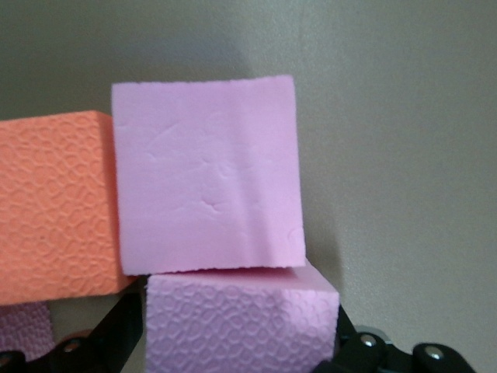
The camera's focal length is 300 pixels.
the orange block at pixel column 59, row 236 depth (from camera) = 10.1 centimetres
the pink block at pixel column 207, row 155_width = 5.9 centimetres
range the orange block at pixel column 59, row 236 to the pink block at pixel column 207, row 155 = 5.8 centimetres
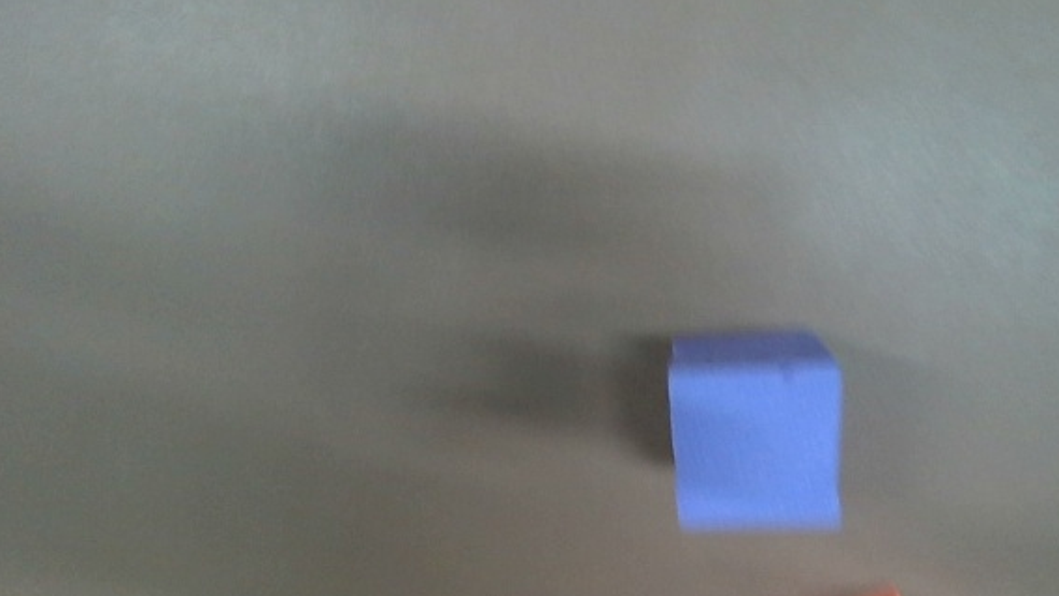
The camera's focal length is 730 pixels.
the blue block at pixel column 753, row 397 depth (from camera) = 24.6 centimetres
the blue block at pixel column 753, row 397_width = 5.6 centimetres
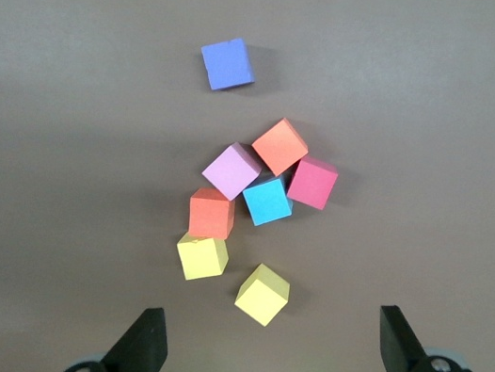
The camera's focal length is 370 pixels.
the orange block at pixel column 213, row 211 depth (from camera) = 55.1 centimetres
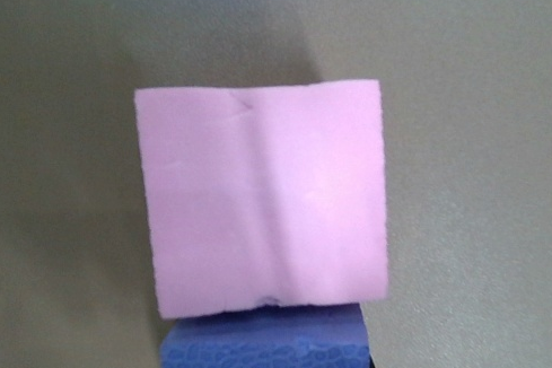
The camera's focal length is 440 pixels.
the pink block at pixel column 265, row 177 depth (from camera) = 11.3 centimetres
